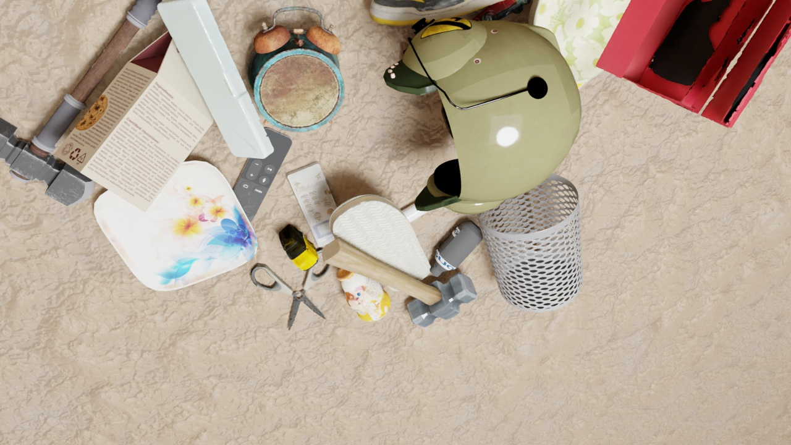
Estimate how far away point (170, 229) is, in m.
0.807
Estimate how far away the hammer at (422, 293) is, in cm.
88.4
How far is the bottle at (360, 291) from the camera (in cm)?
93.6
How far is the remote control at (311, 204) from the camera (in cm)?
86.7
